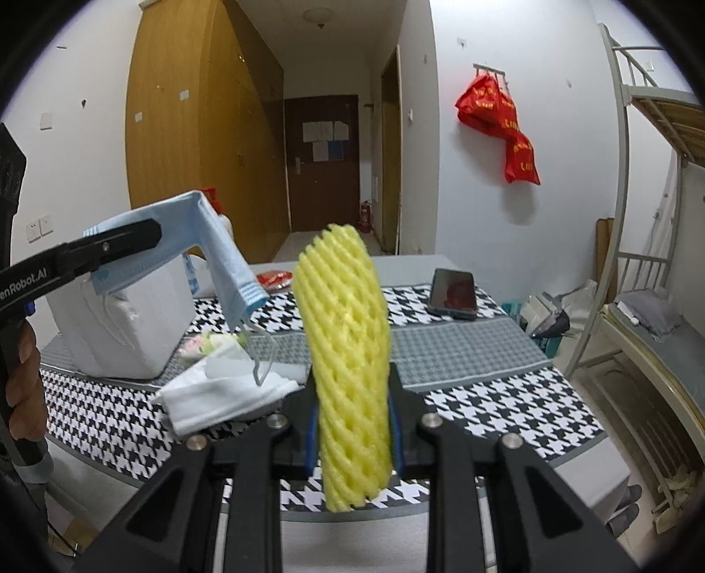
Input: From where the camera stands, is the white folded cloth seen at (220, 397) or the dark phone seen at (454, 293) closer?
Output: the white folded cloth
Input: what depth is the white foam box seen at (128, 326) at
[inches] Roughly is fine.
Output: around 9 in
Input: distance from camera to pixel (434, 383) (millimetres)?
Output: around 267 mm
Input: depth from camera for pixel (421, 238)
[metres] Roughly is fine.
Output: around 1.62 m
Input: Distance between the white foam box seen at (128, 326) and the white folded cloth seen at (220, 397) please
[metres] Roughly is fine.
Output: around 0.15 m
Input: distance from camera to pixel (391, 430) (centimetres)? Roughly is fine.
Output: around 8 cm
